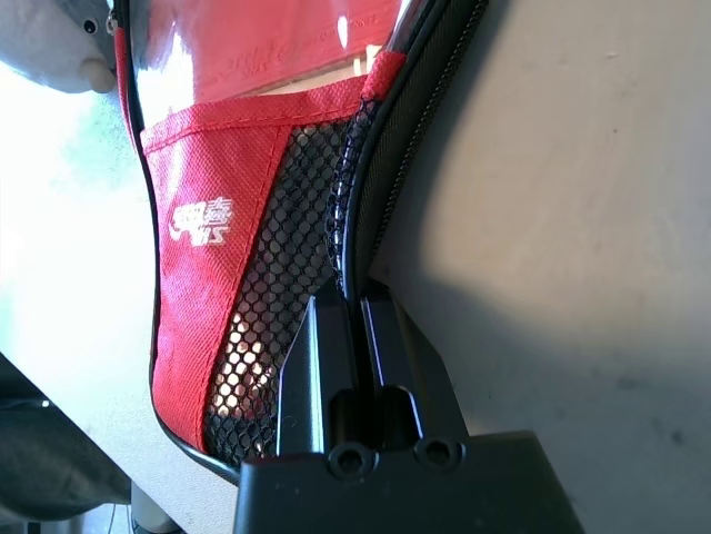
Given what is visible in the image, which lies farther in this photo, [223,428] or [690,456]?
[223,428]

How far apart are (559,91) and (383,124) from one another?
0.159 feet

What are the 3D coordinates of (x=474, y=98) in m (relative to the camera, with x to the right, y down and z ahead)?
(0.038, -0.051, 0.132)

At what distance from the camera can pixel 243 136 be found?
16.4cm

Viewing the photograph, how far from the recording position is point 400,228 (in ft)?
0.488

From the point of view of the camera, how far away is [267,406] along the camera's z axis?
0.146 metres

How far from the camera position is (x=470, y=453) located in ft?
0.211

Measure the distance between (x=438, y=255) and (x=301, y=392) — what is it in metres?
0.069

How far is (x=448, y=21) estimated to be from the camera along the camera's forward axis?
11.7 cm

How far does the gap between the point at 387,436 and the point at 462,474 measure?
30 mm

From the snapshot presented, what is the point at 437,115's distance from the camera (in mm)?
138

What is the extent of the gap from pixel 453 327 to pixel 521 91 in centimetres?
7.3

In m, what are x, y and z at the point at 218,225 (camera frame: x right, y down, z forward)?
(-0.049, -0.015, 0.164)

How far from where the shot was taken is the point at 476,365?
13.6 cm

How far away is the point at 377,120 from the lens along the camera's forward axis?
4.67 inches

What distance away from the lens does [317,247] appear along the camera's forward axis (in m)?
0.145

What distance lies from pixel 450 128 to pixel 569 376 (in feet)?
0.265

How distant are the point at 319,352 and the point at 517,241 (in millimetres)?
67

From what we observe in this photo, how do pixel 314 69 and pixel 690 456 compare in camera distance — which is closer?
pixel 690 456

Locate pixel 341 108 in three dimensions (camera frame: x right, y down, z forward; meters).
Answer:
(-0.003, -0.052, 0.144)
